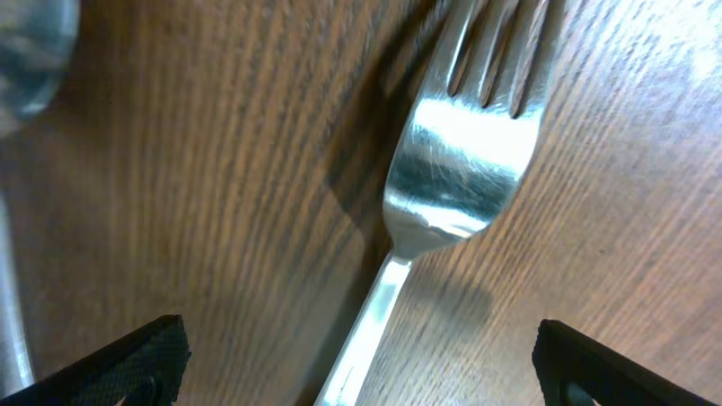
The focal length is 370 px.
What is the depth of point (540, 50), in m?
0.07
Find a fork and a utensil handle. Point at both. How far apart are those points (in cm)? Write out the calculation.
Fork: at (465, 150), depth: about 7.4 cm
Utensil handle: at (344, 381), depth: about 11.8 cm
Offset across the image: about 7.3 cm
Depth offset = 11.8 - 7.4 = 4.4 cm
Total distance = sqrt(offset across the image^2 + depth offset^2) = sqrt(7.3^2 + 4.4^2) = 8.5 cm
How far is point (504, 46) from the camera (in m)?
0.07
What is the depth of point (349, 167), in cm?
9.0
